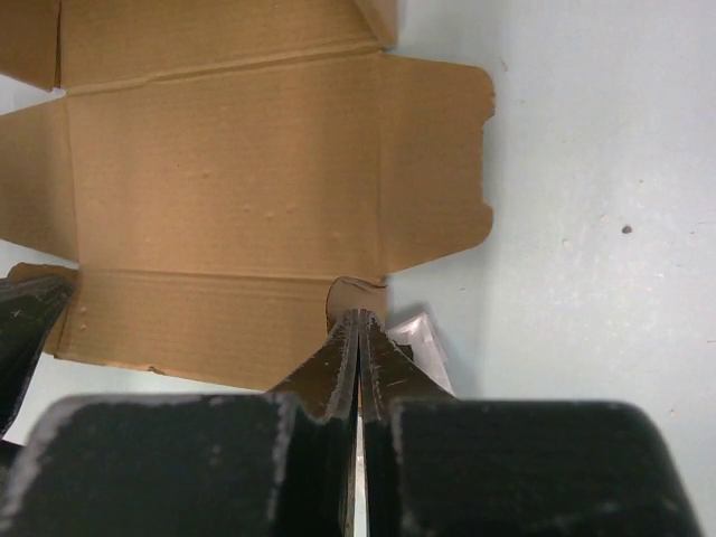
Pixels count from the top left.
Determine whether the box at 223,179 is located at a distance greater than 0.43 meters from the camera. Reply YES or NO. NO
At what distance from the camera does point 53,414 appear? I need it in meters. about 0.036 meters
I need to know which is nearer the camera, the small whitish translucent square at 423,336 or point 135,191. the small whitish translucent square at 423,336
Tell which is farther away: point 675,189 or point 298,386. point 675,189
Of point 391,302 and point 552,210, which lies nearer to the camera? point 552,210
